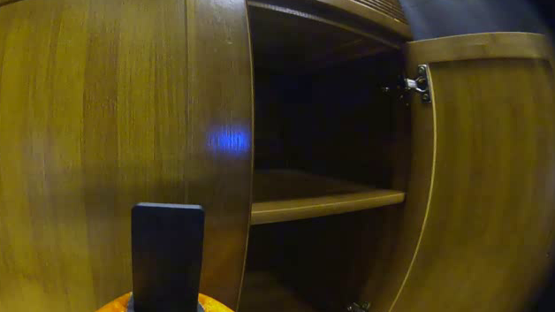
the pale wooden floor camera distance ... No pale wooden floor in this image
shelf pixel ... (321,198)
